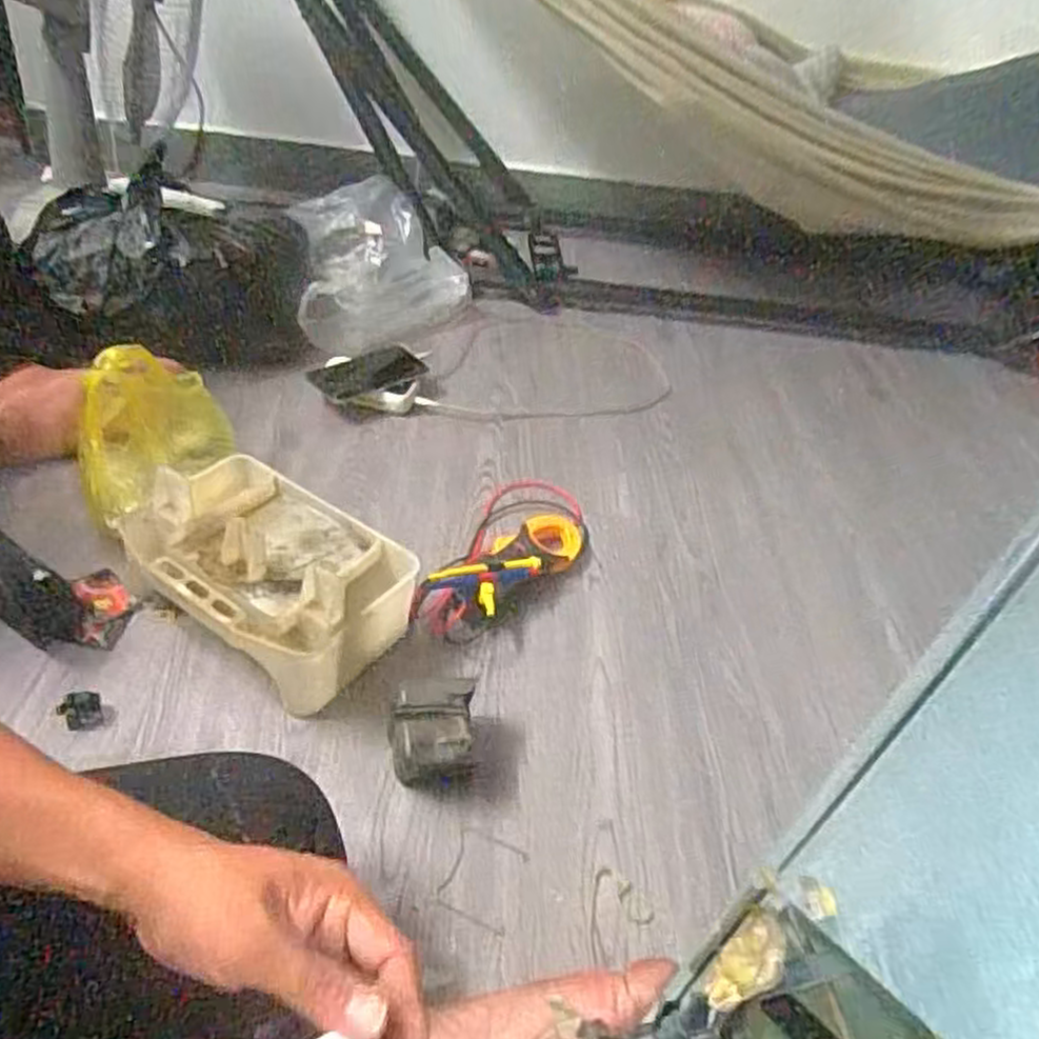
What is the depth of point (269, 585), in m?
0.684
